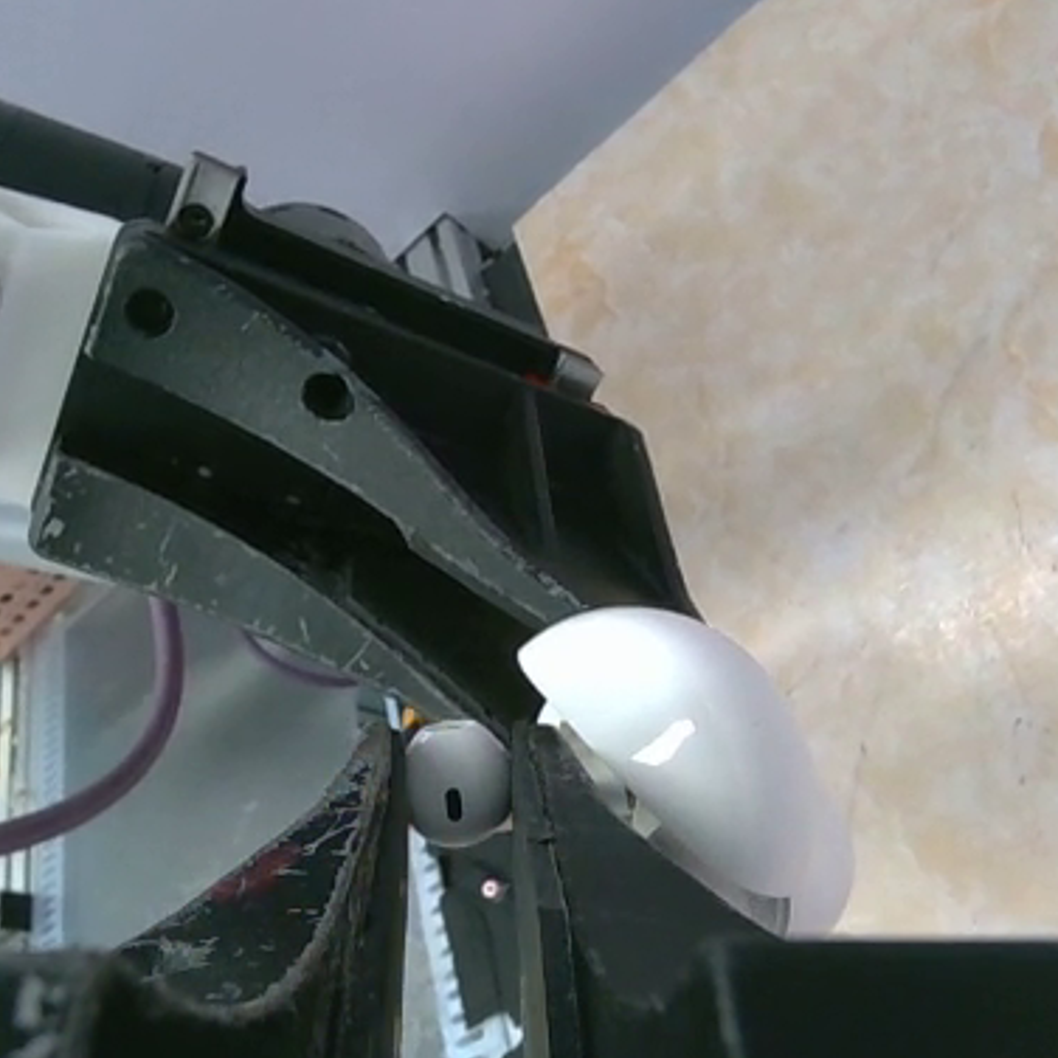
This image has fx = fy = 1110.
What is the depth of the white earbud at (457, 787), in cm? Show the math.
Physical size: about 1.6 cm
Edges: (457, 721), (457, 845)
Size in pixels = 845 - 721 = 124 px
Depth = focal length * physical size / size in pixels = 1110 * 1.6 / 124 = 14.3 cm
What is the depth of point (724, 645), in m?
0.135
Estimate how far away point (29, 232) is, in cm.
19.3
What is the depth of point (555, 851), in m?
0.098
